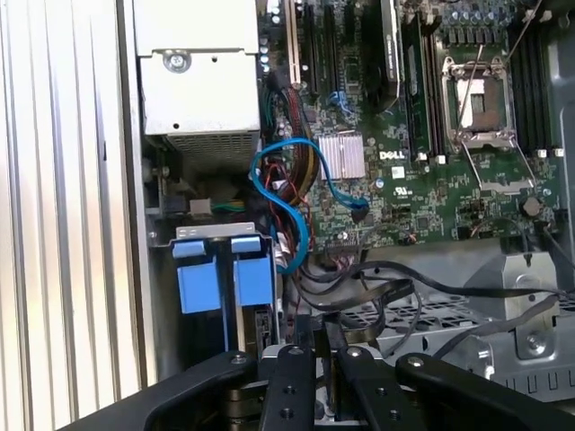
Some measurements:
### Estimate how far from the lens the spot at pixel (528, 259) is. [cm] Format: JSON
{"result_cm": 29.0}

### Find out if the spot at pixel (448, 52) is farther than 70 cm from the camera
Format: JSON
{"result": false}

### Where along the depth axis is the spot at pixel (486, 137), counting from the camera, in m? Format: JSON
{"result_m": 0.368}

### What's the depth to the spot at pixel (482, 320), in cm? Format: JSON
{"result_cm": 29.6}

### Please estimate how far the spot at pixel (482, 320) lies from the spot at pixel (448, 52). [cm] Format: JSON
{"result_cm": 27.2}

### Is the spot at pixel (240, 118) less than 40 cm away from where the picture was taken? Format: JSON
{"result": true}

